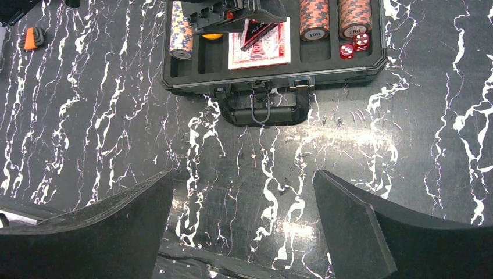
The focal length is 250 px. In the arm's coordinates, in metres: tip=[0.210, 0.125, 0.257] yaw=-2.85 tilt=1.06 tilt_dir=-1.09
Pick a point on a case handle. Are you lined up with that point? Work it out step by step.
Case handle: at (262, 111)
Spot straight below the gripper: (295, 178)
Gap right in the picture ≈ -0.043 m
Gap up in the picture ≈ 0.102 m
Picture right, in the arm's axes = (cos(yaw), sin(yaw)) = (cos(-2.85), sin(-2.85)) = (-0.958, -0.287)
Picture up, in the arm's axes = (-sin(yaw), cos(yaw)) = (0.287, -0.958)
Move = gap right × picture right + gap up × picture up = -0.043 × (-0.958, -0.287) + 0.102 × (0.287, -0.958) = (0.070, -0.085) m
Target = tip + move = (0.210, 0.125) + (0.070, -0.085) = (0.280, 0.040) m
Length of the move = √(0.070² + (-0.085)²) = 0.110 m
Lined up (within 0.02 m)? 0.110 ≥ 0.02, so no
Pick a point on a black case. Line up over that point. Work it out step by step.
Black case: at (325, 72)
Spot straight below the gripper: (295, 178)
Gap right in the picture ≈ 0.053 m
Gap up in the picture ≈ 0.139 m
Picture right, in the arm's axes = (cos(yaw), sin(yaw)) = (cos(-2.85), sin(-2.85)) = (-0.958, -0.287)
Picture up, in the arm's axes = (-sin(yaw), cos(yaw)) = (0.287, -0.958)
Move = gap right × picture right + gap up × picture up = 0.053 × (-0.958, -0.287) + 0.139 × (0.287, -0.958) = (-0.011, -0.148) m
Target = tip + move = (0.210, 0.125) + (-0.011, -0.148) = (0.199, -0.023) m
Length of the move = √((-0.011)² + (-0.148)²) = 0.148 m
Lined up before moving (within 0.02 m)? 0.148 ≥ 0.02, so no
